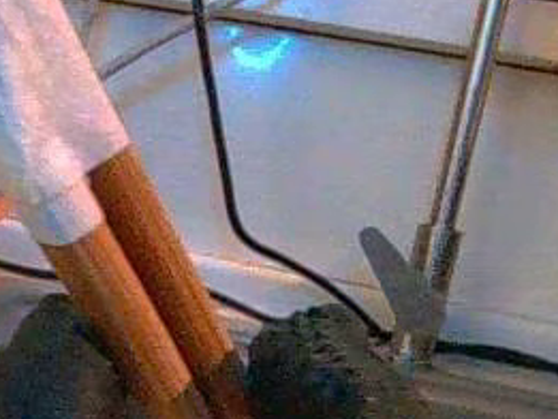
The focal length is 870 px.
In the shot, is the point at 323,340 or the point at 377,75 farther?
the point at 377,75

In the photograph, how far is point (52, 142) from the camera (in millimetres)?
79

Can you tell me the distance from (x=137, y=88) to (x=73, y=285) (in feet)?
1.615

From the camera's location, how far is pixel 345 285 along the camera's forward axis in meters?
0.577

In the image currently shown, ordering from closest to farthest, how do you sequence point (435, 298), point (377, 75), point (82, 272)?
point (82, 272) → point (435, 298) → point (377, 75)

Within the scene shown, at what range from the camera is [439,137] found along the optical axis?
57.5 cm

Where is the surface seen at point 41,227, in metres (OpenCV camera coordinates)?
(-0.023, 0.002, 0.081)

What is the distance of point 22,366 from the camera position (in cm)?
8.7

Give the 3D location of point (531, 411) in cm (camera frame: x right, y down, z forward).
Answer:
(14.0, 11.5, 50.9)

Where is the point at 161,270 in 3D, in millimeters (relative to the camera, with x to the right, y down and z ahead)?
(-13, 7, 93)

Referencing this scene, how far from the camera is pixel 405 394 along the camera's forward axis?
0.272 feet

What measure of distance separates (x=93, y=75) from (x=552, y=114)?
1.776ft

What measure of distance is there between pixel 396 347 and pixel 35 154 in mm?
482

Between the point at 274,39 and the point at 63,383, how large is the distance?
508 mm

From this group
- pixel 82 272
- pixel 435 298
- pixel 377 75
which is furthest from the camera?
pixel 377 75

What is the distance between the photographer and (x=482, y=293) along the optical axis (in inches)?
23.59

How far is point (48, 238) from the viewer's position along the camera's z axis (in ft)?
0.271

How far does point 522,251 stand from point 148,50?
0.277 meters

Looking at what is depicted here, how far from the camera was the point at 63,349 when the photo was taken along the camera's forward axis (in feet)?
0.294

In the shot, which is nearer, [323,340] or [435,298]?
[323,340]

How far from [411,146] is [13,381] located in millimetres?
507

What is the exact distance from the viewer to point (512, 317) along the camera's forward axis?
0.600 m
